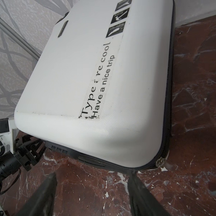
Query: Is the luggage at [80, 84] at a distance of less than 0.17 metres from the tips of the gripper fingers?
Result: yep
